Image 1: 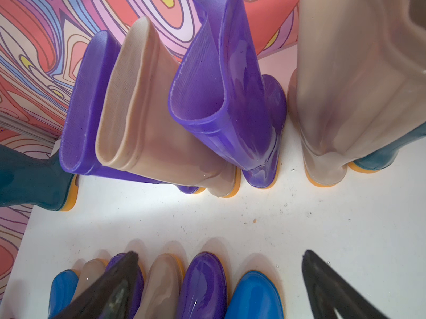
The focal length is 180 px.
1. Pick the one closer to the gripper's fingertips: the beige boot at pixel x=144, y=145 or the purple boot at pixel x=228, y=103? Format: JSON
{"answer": "purple boot"}
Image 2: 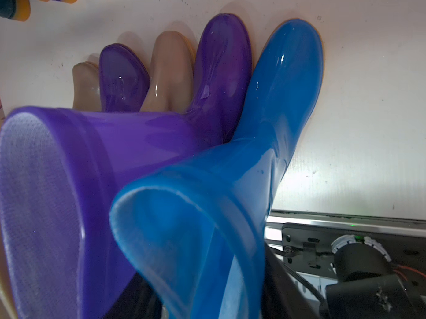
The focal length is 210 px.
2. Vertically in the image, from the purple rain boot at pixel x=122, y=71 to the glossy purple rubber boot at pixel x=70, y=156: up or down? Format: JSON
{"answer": "down"}
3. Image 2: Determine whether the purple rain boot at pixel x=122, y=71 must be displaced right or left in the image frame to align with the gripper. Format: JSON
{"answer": "right"}
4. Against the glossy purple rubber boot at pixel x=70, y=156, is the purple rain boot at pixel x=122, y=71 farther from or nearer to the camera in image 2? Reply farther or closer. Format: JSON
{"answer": "farther"}
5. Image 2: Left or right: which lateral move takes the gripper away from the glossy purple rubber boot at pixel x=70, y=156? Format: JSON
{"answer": "right"}
